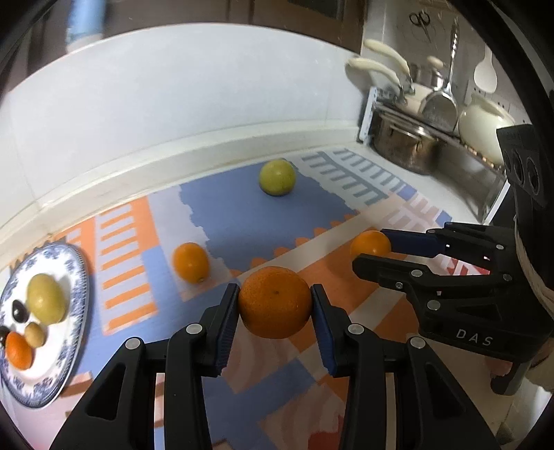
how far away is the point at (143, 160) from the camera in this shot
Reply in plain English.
Seen from the camera, the point at (143, 160) lies at a depth of 25.6 centimeters.
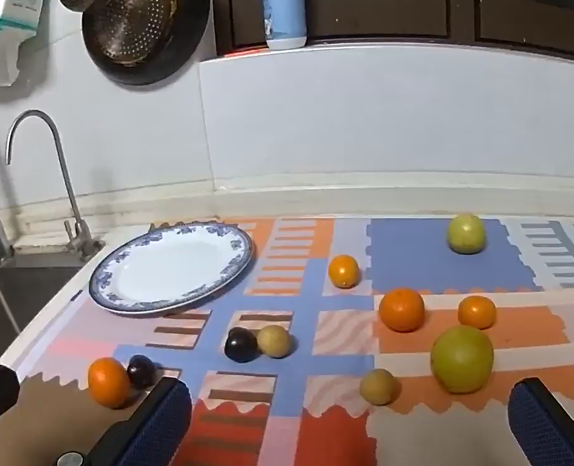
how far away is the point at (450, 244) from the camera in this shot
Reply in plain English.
Seen from the camera, the point at (450, 244) lies at a depth of 43.4 centimeters.
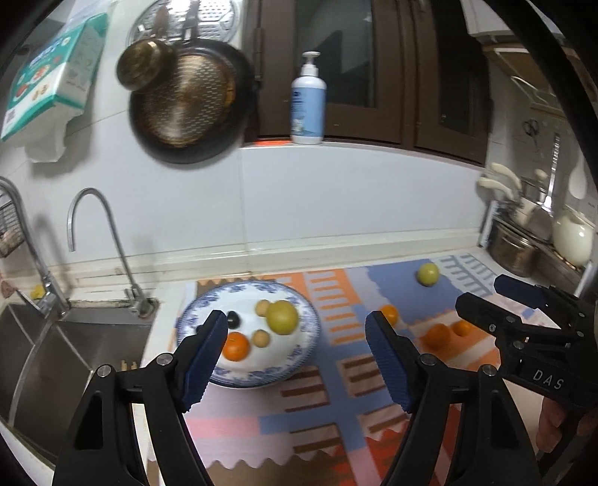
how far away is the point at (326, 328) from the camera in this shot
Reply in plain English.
Seen from the camera, the point at (326, 328) lies at a depth of 33.9 centimeters.
